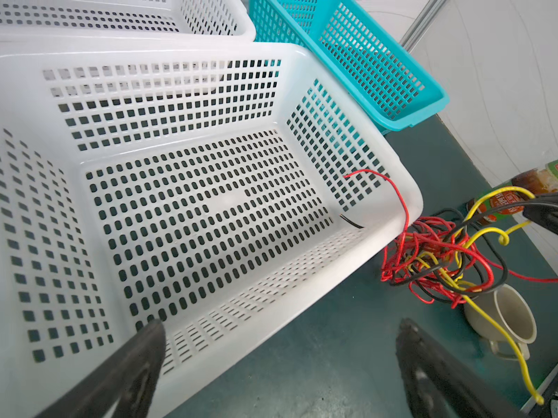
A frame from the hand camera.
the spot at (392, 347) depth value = 28.8 cm
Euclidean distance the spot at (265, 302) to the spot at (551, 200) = 23.3 cm
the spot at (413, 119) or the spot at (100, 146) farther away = The spot at (413, 119)
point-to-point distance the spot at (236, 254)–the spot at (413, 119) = 29.2 cm
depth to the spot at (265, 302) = 17.4 cm
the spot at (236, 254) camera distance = 26.7 cm
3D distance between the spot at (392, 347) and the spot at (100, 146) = 39.8 cm
